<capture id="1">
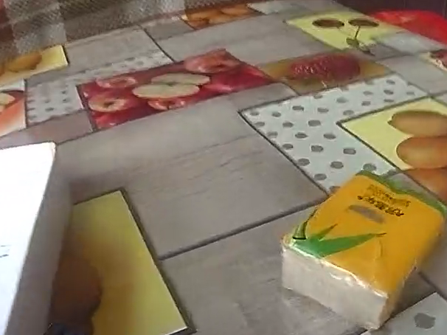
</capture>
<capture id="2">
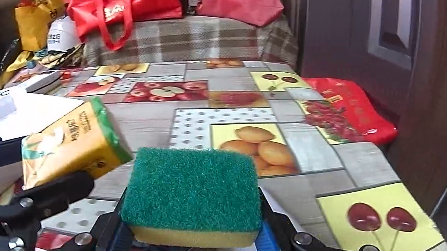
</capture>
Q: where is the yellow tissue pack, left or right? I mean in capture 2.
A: left
